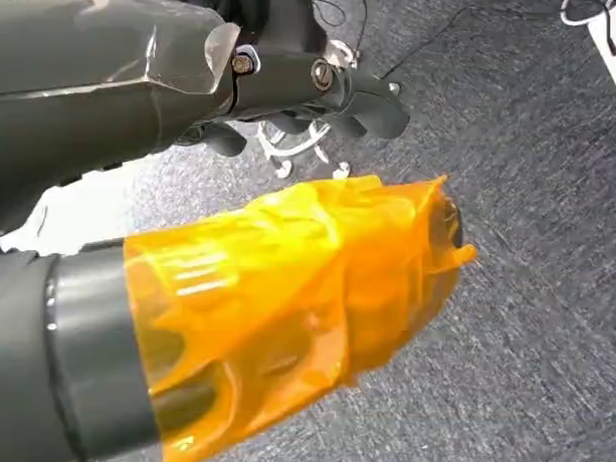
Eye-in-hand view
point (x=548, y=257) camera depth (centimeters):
64
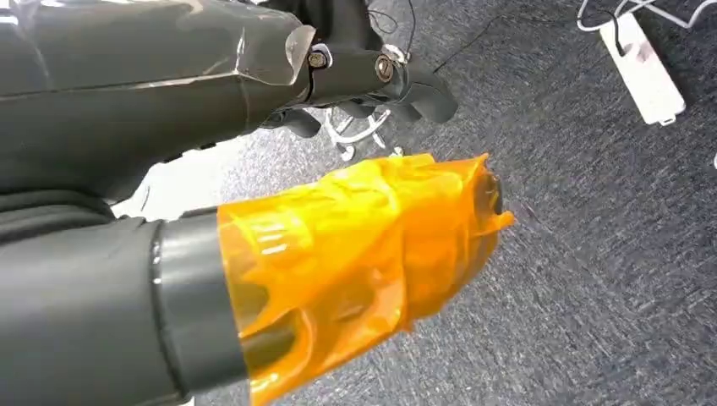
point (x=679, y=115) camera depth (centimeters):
57
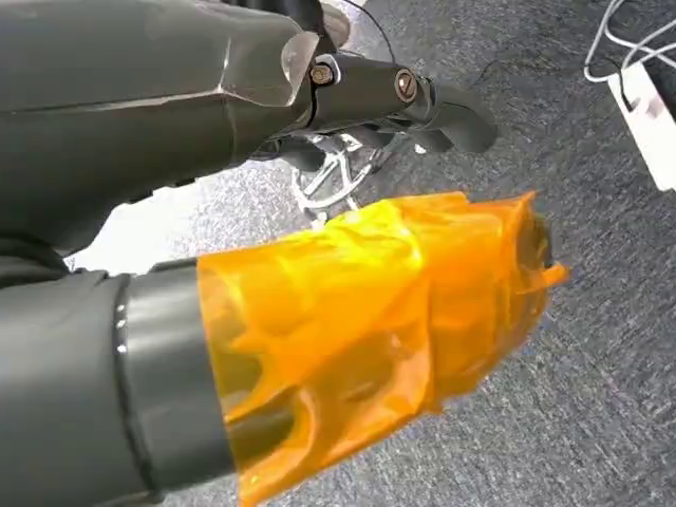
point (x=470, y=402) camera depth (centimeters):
70
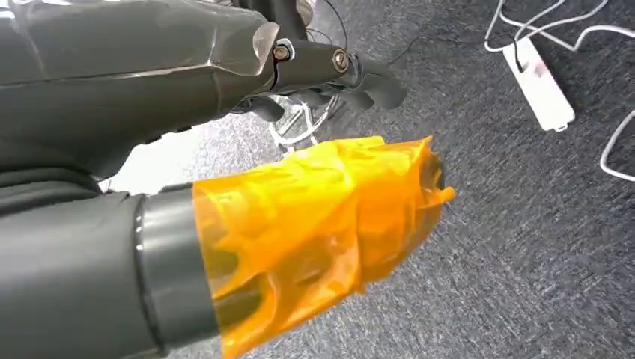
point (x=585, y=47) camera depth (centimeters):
61
